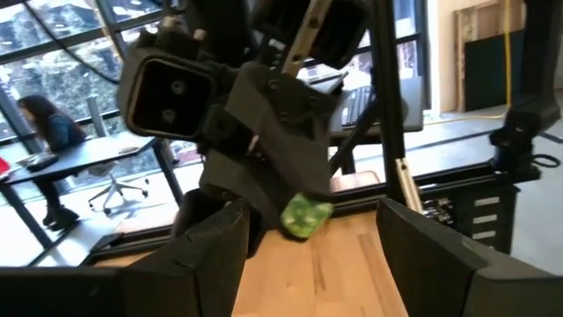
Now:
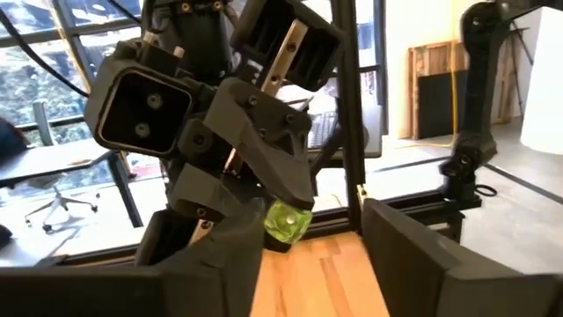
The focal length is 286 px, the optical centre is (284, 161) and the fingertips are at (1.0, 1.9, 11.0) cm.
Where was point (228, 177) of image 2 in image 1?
[252, 161]
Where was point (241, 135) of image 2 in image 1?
[261, 122]
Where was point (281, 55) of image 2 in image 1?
[303, 32]
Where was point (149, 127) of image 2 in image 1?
[175, 112]
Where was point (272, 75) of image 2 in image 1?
[294, 54]
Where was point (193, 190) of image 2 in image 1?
[218, 175]
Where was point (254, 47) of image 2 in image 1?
[275, 26]
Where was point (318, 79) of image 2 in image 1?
[343, 56]
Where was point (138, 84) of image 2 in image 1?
[162, 71]
